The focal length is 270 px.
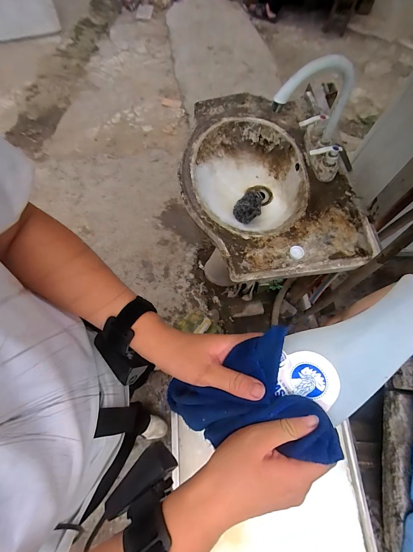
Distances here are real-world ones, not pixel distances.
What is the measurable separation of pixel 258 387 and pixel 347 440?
23.12 inches

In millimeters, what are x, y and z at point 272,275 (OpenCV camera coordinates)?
(152, -2, 608)

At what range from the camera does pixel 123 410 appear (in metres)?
0.359

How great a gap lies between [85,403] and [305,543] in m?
0.703

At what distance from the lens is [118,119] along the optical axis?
205.0 cm

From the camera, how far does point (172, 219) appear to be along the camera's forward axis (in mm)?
1675

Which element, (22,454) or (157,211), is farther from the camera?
(157,211)

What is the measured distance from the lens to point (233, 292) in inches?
54.05

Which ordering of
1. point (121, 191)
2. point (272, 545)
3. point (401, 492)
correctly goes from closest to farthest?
point (272, 545)
point (401, 492)
point (121, 191)

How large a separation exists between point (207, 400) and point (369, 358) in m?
0.151

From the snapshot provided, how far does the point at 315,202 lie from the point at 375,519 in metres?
1.279

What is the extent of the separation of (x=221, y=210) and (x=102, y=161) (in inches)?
59.64

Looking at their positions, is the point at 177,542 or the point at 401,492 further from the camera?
the point at 401,492

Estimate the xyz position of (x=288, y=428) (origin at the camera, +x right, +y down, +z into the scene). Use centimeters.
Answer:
(7.0, 12.9, 22.4)

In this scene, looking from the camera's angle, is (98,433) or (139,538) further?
(98,433)

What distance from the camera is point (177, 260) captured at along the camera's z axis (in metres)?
1.462

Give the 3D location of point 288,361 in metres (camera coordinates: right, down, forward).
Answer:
(0.076, 0.079, 0.245)

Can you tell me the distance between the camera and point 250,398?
0.795ft

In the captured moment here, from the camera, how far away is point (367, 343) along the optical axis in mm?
215

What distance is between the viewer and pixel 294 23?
2.057m

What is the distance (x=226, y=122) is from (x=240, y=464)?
0.851 metres

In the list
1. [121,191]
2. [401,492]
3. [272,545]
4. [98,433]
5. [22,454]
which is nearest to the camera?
[22,454]

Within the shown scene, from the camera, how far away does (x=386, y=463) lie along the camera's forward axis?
3.485ft
